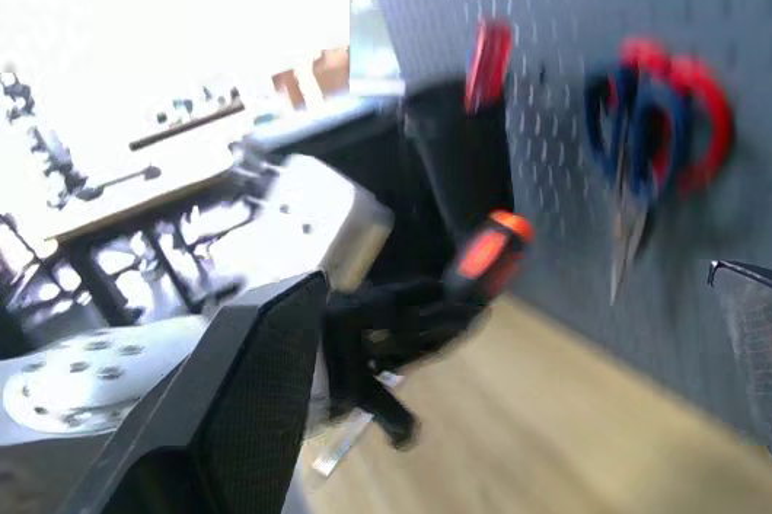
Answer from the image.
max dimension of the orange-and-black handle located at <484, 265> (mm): 55
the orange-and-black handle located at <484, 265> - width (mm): 31
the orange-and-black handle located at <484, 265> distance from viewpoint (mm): 306
